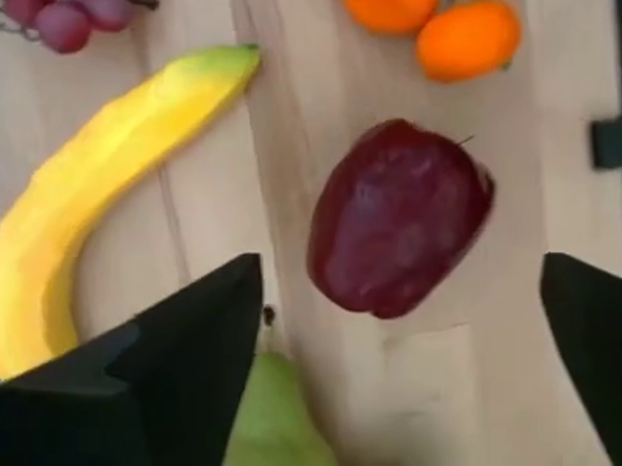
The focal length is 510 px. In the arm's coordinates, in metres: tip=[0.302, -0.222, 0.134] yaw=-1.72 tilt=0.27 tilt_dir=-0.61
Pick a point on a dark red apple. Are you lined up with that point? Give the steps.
Dark red apple: pixel (398, 218)
Going straight down, the gripper lands at: (355, 215)
Error right in the image ≈ 0.015 m
Error up in the image ≈ -0.001 m
Image right, in the arm's axes = (cos(yaw), sin(yaw)) = (cos(-1.72), sin(-1.72)) = (-0.149, -0.989)
Image up, in the arm's axes = (-sin(yaw), cos(yaw)) = (0.989, -0.149)
Move = error right × image right + error up × image up = 0.015 × (-0.149, -0.989) + (-0.001) × (0.989, -0.149) = (-0.003, -0.015) m
Target = tip + move = (0.302, -0.222) + (-0.003, -0.015) = (0.299, -0.237) m
Length of the move = √((-0.003)² + (-0.015)²) = 0.015 m
Lined up (within 0.02 m)? 0.015 < 0.02, so yes
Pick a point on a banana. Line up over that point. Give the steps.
Banana: pixel (67, 204)
Going straight down, the gripper lands at: (355, 215)
Error right in the image ≈ -0.117 m
Error up in the image ≈ 0.004 m
Image right, in the arm's axes = (cos(yaw), sin(yaw)) = (cos(-1.72), sin(-1.72)) = (-0.149, -0.989)
Image up, in the arm's axes = (-sin(yaw), cos(yaw)) = (0.989, -0.149)
Move = error right × image right + error up × image up = -0.117 × (-0.149, -0.989) + 0.004 × (0.989, -0.149) = (0.021, 0.115) m
Target = tip + move = (0.302, -0.222) + (0.021, 0.115) = (0.323, -0.107) m
Length of the move = √(0.021² + 0.115²) = 0.117 m
Lined up before moving (within 0.02 m)? 0.117 ≥ 0.02, so no
